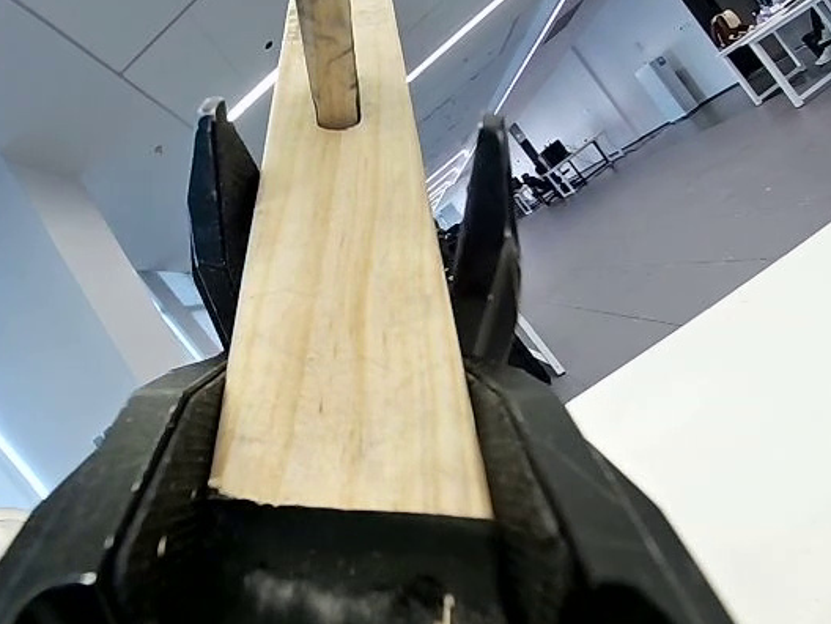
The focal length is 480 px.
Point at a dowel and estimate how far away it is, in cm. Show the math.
Position in the image: (325, 26)
Endpoints: (302, 31), (352, 26)
Size in pixels = √((352 − 302)² + (31 − 26)²) = 50 px
Actual size ≈ 1.1 cm
Depth = focal length × actual size / size in pixels = 480 × 1.1 / 50 = 10.6 cm
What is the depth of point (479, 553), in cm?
6.3
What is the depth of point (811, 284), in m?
0.496
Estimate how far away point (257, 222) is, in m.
0.104
